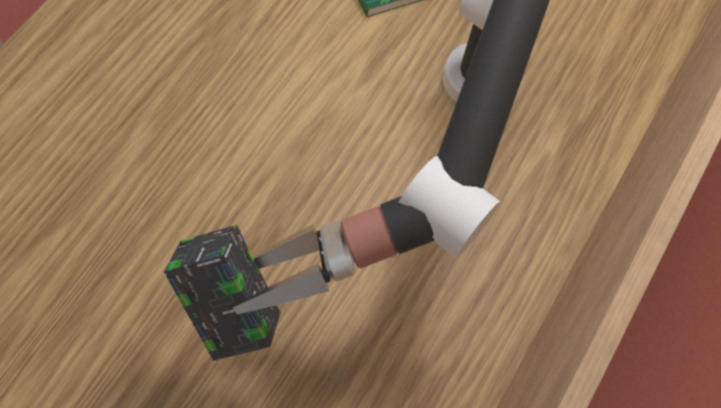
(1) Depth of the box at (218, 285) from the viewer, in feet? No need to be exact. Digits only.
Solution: 3
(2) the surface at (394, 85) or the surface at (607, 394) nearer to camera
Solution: surface at (394, 85)
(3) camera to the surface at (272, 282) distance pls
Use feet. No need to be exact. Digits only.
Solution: 4
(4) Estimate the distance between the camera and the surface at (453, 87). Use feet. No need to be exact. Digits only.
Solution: 4
